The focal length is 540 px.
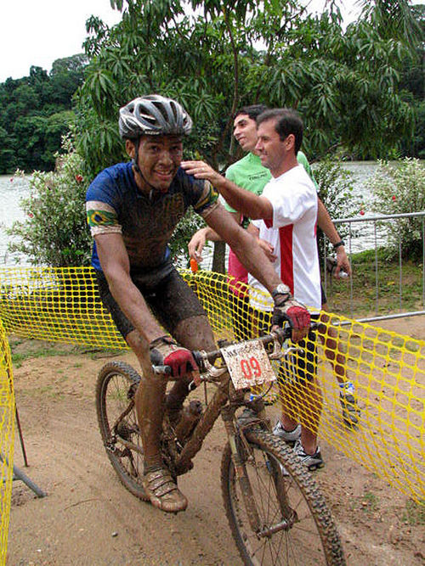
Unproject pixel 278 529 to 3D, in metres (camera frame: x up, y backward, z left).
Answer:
(-1.12, -2.46, -0.30)

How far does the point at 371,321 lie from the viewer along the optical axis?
20.3 ft

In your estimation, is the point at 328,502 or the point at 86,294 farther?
the point at 86,294

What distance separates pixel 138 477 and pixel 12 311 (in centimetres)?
314

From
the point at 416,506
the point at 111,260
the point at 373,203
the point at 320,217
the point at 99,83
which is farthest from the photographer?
the point at 373,203

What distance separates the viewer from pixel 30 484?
3.42m

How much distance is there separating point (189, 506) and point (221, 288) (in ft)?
6.03

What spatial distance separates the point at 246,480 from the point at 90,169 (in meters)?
5.04

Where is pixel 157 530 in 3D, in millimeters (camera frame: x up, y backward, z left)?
(-1403, -3080, 310)

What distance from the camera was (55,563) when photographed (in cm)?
287

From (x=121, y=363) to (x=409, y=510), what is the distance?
6.35 ft

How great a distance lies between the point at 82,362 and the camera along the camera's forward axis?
233 inches

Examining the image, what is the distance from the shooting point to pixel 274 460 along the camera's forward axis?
241cm

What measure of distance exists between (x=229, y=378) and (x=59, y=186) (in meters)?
5.78

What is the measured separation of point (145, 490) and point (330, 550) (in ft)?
3.98

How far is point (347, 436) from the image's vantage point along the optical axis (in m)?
3.66

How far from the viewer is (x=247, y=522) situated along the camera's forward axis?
2.70m

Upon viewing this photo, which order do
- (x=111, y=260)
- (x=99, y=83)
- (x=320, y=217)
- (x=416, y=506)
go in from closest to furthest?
(x=111, y=260) < (x=416, y=506) < (x=320, y=217) < (x=99, y=83)

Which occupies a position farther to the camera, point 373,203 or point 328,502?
point 373,203

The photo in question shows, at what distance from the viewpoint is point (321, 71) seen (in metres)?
6.38

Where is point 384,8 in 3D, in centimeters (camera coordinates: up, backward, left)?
(390, -773, -244)

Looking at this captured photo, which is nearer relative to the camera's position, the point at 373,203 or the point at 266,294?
the point at 266,294

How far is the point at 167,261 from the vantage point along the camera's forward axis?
10.7 ft
